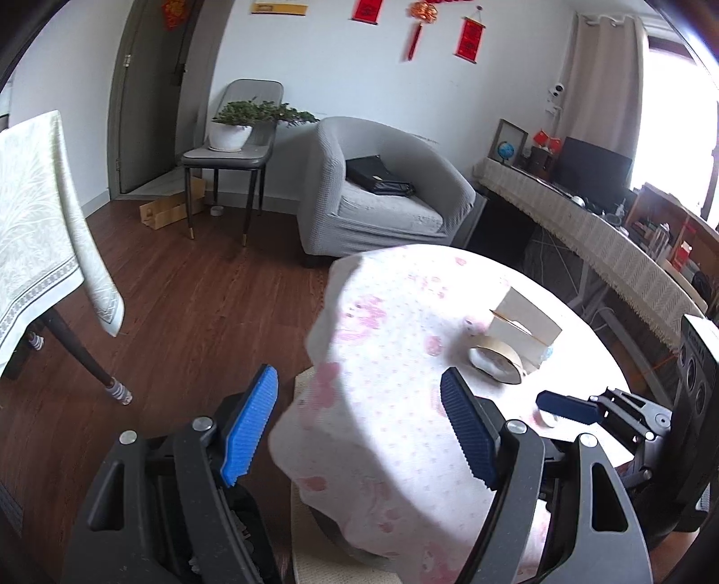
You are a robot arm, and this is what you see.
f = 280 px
Q1. Please report the distance between the lens and point (210, 239). Tell me briefly.
A1. About 124.5 centimeters.

Q2. How far does the camera sit from point (543, 192)? Tell me briefly.
A2. That's 102.9 centimeters.

Q3. Does point (449, 129) lie farther from the camera than point (391, 339)? Reply YES or NO.
A3. YES

Q4. Is point (150, 319) at a shallower depth than point (488, 313)? Reply YES or NO.
A4. NO

Q5. please estimate depth for point (480, 237)
Tell me briefly.
A5. It's about 156.2 centimeters away.

